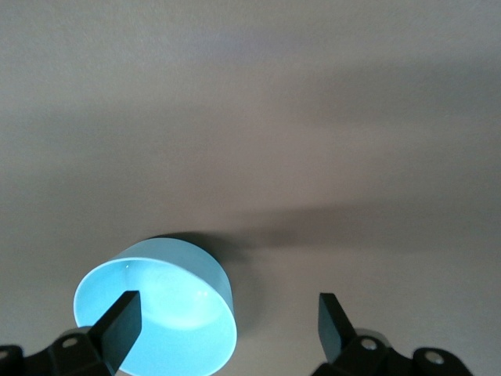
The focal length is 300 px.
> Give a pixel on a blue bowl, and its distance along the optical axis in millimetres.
(169, 309), 262 mm
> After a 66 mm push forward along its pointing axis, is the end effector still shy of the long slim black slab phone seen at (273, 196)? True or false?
not in view
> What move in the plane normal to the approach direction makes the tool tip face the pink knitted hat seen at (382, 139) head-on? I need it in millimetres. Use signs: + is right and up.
pink knitted hat not found
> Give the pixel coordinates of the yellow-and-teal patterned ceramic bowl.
not found
